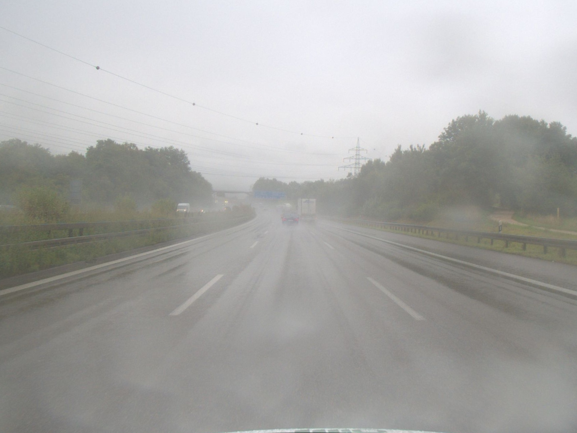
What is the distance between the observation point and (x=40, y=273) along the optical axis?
1461 cm

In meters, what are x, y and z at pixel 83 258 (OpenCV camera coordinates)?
(-6.21, 1.20, 17.89)

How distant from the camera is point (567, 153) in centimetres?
7649

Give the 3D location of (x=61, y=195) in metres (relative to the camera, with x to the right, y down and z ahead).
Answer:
(-8.37, -0.73, 21.85)

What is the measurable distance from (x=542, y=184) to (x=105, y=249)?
58.5 m

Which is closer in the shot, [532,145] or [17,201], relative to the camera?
[17,201]

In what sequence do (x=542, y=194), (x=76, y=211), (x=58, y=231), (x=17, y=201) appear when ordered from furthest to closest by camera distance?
1. (x=542, y=194)
2. (x=76, y=211)
3. (x=17, y=201)
4. (x=58, y=231)

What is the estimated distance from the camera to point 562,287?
12447mm

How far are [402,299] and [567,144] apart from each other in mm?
75127

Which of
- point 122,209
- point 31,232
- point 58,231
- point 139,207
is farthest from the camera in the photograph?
point 139,207

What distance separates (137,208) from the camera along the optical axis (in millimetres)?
32026

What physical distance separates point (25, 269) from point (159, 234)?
14825 mm

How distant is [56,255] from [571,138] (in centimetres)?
7588

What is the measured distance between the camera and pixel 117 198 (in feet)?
103

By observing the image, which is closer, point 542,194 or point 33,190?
point 33,190

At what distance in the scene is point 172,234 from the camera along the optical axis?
31.5 m

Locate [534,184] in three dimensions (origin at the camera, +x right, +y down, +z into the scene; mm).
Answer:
(28768, -3596, 67105)

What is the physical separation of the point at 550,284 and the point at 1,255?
40.1 ft

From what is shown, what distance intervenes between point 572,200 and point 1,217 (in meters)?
64.4

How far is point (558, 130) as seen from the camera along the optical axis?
77359 mm

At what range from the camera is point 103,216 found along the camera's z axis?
24159 mm

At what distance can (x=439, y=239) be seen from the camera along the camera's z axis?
117 ft

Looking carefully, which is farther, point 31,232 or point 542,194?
point 542,194
